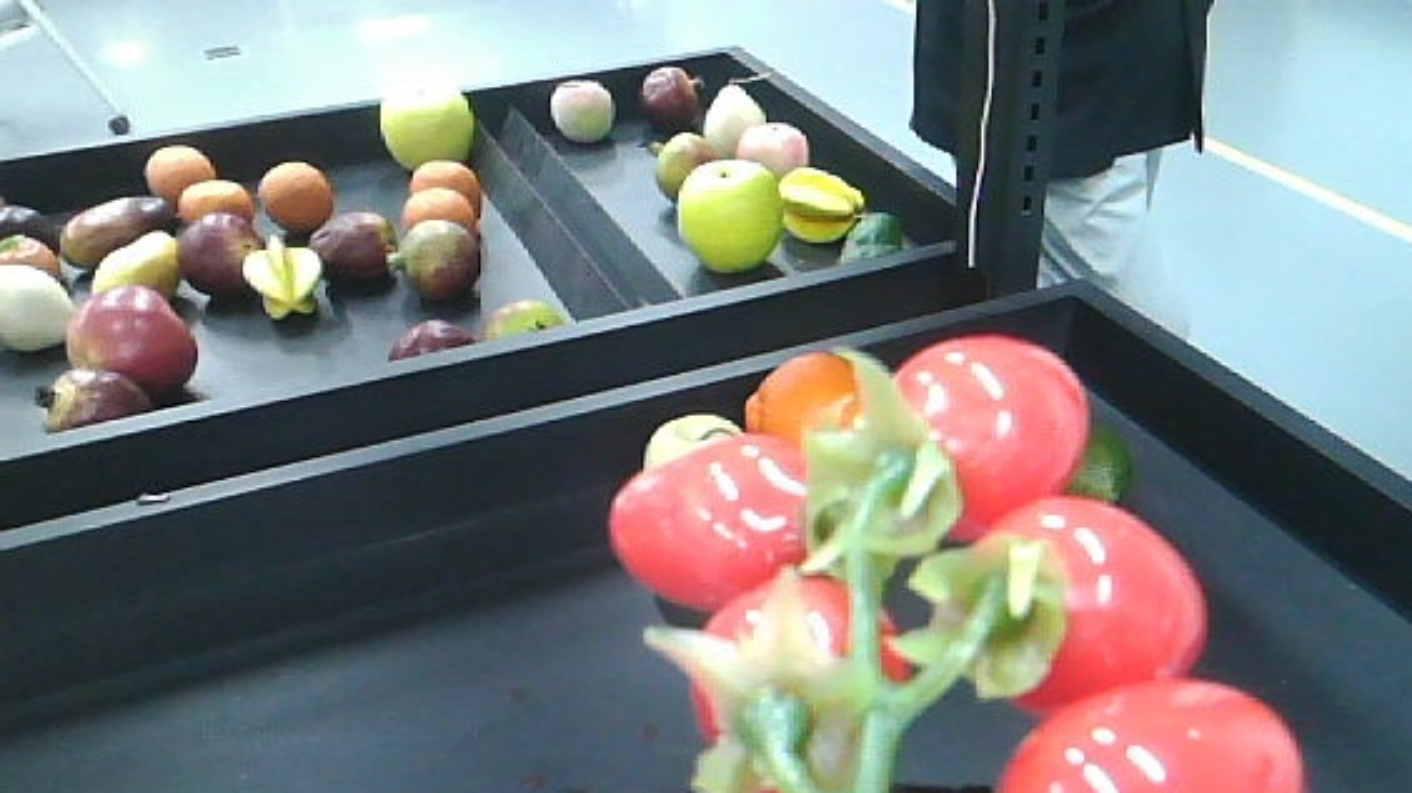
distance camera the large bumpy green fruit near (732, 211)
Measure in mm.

Looks like 1210 mm.

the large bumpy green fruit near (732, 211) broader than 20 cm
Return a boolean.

False

